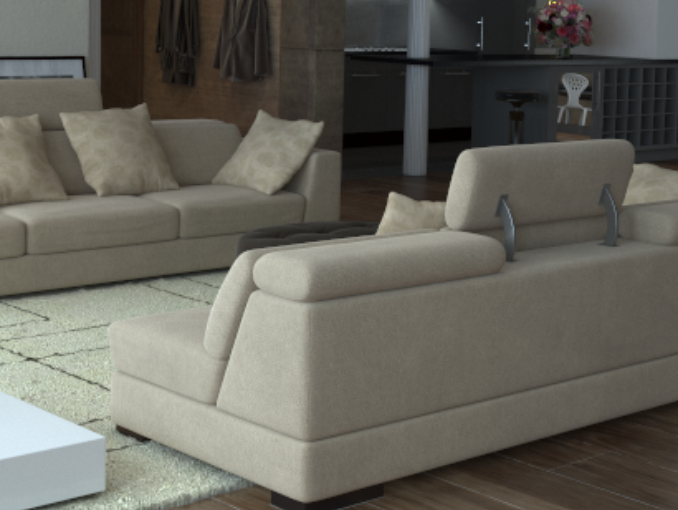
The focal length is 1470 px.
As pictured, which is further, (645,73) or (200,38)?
(645,73)

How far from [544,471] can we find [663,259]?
2.94 ft

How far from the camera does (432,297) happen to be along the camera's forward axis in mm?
4213

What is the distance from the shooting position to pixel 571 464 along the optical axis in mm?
4513

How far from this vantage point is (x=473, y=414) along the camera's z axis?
173 inches

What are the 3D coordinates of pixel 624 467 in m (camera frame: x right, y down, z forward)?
(0.87, 0.65, 4.48)

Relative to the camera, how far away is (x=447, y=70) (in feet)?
47.0

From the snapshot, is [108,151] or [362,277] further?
[108,151]

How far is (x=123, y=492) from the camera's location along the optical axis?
166 inches

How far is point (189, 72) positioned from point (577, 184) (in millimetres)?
7238

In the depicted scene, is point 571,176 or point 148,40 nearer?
point 571,176

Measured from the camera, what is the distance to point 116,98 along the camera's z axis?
489 inches

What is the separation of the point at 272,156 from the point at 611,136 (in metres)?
5.73

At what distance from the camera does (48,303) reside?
6613mm

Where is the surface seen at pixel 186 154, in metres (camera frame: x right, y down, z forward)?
(-0.80, -0.53, 7.83)

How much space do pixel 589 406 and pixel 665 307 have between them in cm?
47

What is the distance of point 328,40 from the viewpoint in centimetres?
1040

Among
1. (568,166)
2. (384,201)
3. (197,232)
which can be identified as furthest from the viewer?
(384,201)

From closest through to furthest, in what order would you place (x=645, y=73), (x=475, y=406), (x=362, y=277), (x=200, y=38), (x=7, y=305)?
(x=362, y=277)
(x=475, y=406)
(x=7, y=305)
(x=200, y=38)
(x=645, y=73)

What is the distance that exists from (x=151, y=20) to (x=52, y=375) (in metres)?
7.10

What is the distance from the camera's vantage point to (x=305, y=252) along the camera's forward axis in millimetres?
4081

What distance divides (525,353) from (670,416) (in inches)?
32.4

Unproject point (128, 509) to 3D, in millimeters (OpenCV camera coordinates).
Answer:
(-556, 673, 4080)
